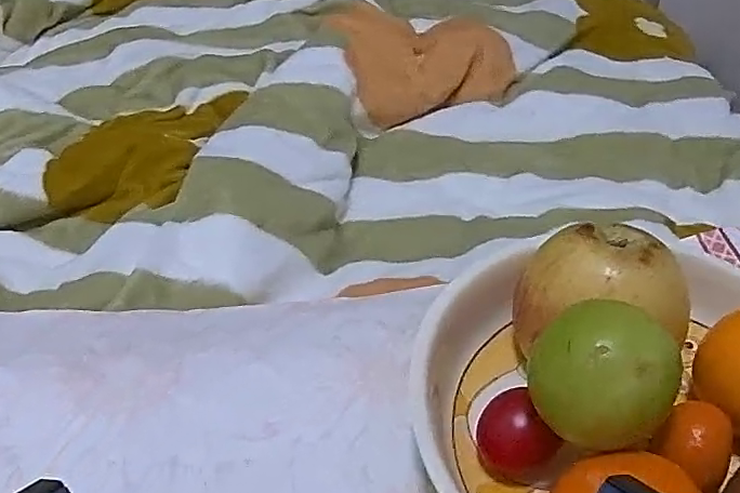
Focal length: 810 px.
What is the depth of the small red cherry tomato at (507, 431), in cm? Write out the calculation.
True size: about 2.9 cm
Edges: (488, 403), (534, 469)
Size in the image = sqrt((534 - 488)^2 + (469 - 403)^2) = 80 px
Depth = focal length * true size / size in the image = 810 * 2.9 / 80 = 29.4 cm
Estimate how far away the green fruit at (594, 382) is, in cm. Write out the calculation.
True size: about 5.0 cm
Edges: (550, 427), (656, 321)
Size in the image = sqrt((656 - 550)^2 + (427 - 321)^2) = 150 px
Depth = focal length * true size / size in the image = 810 * 5.0 / 150 = 27.0 cm
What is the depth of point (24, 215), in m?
0.677
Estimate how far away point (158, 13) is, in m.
0.961
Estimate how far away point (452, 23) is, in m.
0.927
